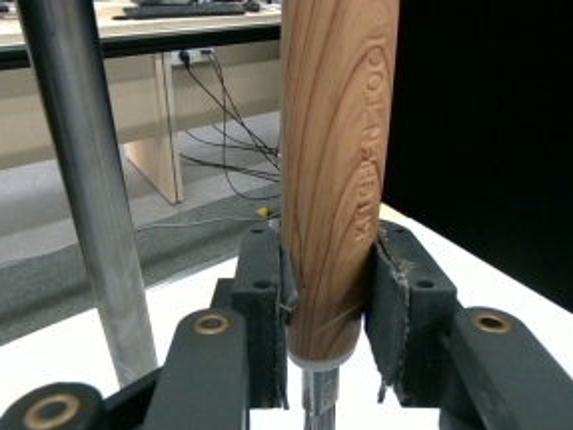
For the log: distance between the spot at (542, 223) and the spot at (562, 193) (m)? approx 0.10 m
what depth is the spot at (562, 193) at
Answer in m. Close to 1.09 m.
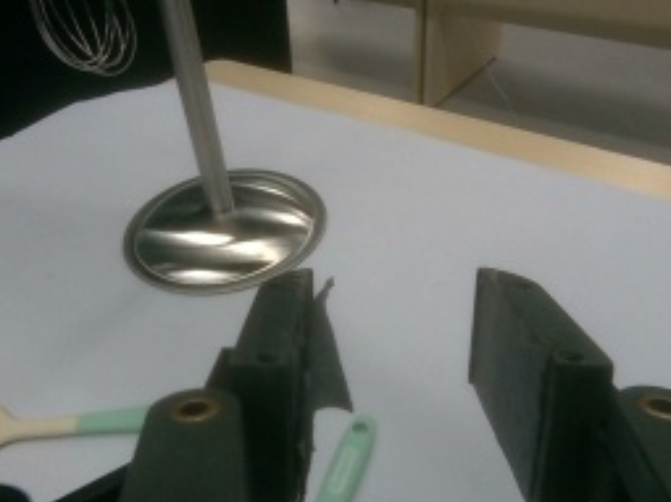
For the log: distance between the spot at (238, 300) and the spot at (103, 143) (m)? approx 0.26 m
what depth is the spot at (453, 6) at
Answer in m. Close to 1.75 m.
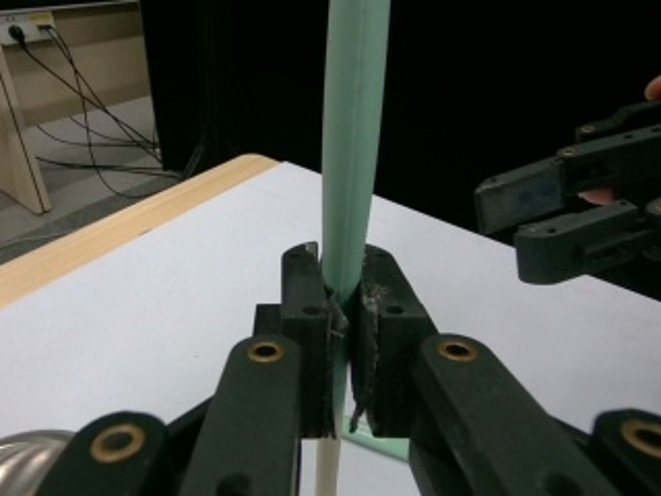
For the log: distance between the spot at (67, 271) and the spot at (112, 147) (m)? approx 1.92 m
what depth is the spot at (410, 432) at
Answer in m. Close to 0.08 m.
